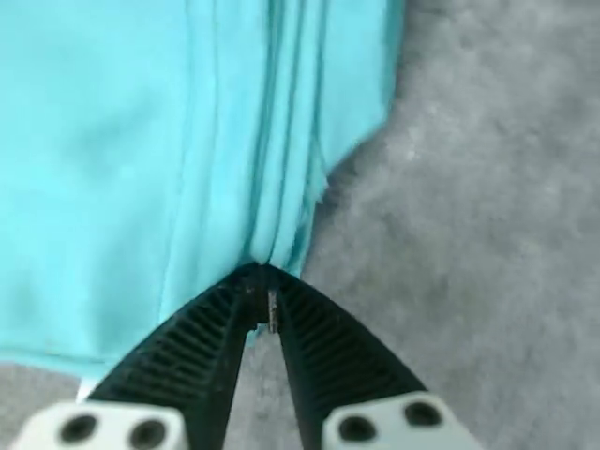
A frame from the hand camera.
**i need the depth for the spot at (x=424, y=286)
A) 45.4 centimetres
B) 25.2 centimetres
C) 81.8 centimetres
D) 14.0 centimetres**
D

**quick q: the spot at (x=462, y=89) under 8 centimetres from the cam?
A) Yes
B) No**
B

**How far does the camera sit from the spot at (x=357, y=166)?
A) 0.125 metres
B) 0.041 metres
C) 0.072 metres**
A

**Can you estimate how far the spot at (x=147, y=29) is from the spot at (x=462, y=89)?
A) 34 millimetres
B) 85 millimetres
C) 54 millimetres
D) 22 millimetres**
B

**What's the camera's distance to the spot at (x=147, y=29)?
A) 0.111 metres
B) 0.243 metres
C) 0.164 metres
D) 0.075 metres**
A

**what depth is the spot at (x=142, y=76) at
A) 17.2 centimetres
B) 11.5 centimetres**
B

